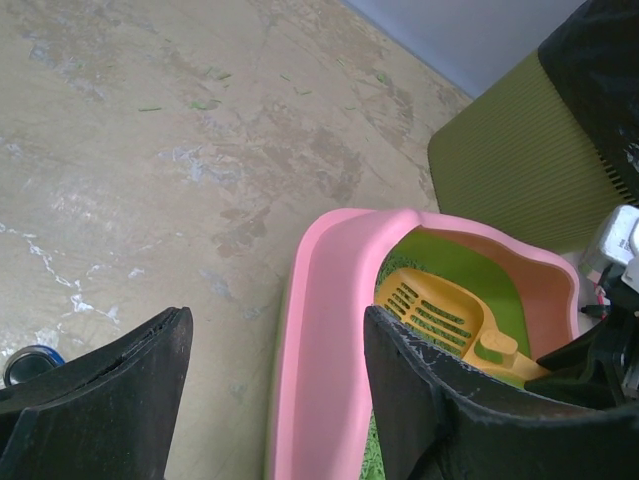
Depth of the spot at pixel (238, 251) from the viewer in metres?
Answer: 0.404 metres
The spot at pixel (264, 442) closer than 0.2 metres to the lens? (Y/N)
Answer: N
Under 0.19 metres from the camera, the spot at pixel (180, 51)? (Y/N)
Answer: N
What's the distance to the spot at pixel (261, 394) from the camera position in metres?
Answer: 0.374 metres
